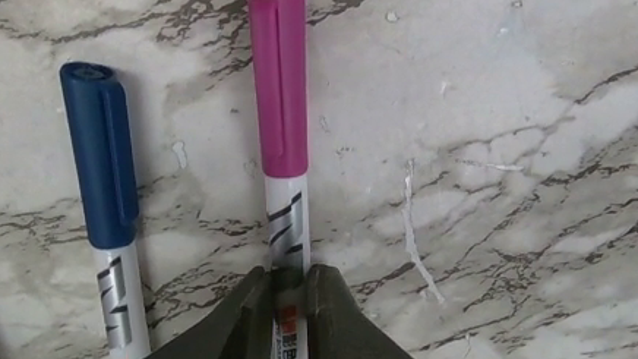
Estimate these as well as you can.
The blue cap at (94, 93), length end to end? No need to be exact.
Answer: 4 centimeters
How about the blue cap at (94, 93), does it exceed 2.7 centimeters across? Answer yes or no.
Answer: no
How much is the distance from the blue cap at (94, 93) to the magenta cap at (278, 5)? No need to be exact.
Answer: 4 centimeters
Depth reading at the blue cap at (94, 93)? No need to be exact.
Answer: 12 centimeters
